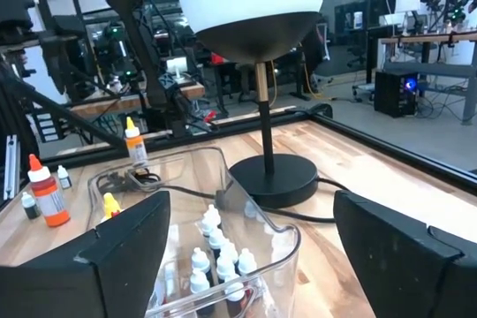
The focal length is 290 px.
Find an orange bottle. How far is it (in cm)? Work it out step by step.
Location: (43, 182)
Edges: (31, 154), (59, 224)
Size in pixels = √((59 - 31)² + (224 - 154)²) = 75 px
Physical size ≈ 12.0 cm
Distance from the camera = focal length × physical size / size in pixels = 290 × 12.0 / 75 = 46.4 cm
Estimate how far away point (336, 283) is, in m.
0.283
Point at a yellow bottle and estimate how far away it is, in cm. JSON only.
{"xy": [133, 140], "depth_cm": 59.5}
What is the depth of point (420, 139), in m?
2.648
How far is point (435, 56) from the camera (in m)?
3.367
